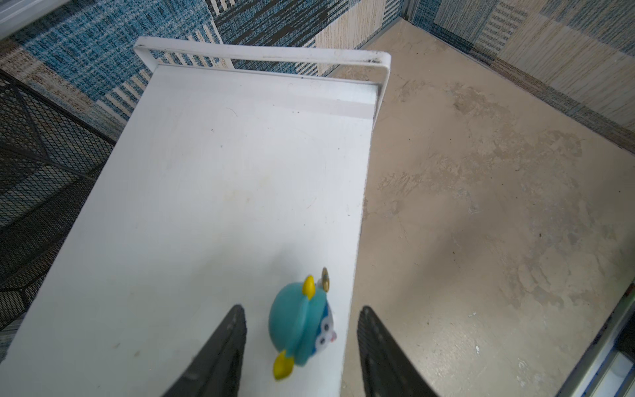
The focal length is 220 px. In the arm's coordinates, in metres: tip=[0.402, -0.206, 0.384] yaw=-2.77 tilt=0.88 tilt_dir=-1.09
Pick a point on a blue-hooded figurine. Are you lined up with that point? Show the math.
Blue-hooded figurine: at (302, 330)
Going straight down, the gripper lands at: (303, 320)
Gap right in the picture ≈ 0.002 m
Gap up in the picture ≈ -0.002 m
Picture right, in the arm's axes = (cos(yaw), sin(yaw)) = (cos(-2.77), sin(-2.77)) = (-0.932, -0.363)
Picture up, in the arm's axes = (-sin(yaw), cos(yaw)) = (0.363, -0.932)
Move = gap right · picture right + gap up · picture up = 0.002 · (-0.932, -0.363) + (-0.002) · (0.363, -0.932) = (-0.003, 0.001) m
Target = tip + move = (0.402, -0.206) + (-0.003, 0.001) = (0.399, -0.205) m
Distance to move = √((-0.003)² + 0.001²) = 0.003 m
Lined up (within 0.02 m)? 0.003 < 0.02, so yes
